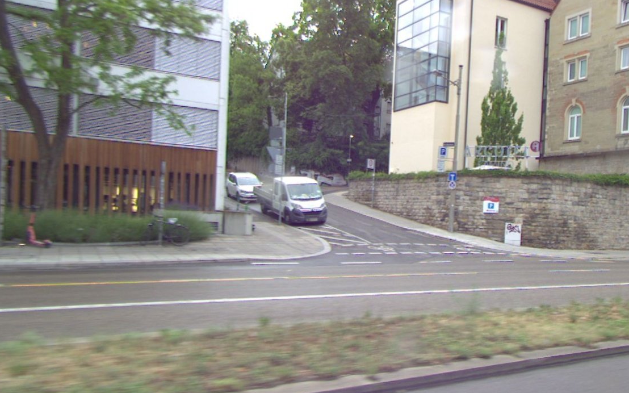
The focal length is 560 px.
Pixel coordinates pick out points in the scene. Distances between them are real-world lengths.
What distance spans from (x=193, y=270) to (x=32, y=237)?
23.2ft

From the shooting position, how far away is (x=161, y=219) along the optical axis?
20917mm

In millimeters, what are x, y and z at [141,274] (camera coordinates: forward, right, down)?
(13015, -3909, 1723)

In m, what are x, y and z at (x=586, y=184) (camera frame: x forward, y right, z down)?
(29.53, 14.88, -0.63)

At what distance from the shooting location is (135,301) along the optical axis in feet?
29.6

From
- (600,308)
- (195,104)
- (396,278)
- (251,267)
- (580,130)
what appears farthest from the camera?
(580,130)

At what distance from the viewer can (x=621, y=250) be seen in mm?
26779

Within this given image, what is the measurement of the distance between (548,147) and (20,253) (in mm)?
35468

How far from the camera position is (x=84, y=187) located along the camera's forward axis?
2870cm

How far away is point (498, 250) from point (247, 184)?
18.4 m

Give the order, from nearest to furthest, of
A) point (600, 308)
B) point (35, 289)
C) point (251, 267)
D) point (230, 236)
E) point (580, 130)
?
point (600, 308)
point (35, 289)
point (251, 267)
point (230, 236)
point (580, 130)

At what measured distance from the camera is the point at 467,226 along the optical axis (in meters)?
29.4

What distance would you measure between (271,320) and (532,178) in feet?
81.4

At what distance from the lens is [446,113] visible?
39.3 metres

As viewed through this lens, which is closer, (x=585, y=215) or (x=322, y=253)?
(x=322, y=253)

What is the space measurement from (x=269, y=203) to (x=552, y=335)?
24738 millimetres

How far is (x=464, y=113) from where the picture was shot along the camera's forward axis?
38.6 m

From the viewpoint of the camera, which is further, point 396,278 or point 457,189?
point 457,189

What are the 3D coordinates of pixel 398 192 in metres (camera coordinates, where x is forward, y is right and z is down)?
(34.43, 5.22, -0.23)

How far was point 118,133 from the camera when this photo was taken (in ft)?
88.7

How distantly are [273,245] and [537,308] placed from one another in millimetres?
13764

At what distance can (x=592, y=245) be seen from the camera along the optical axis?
29483mm

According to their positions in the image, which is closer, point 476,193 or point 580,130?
point 476,193
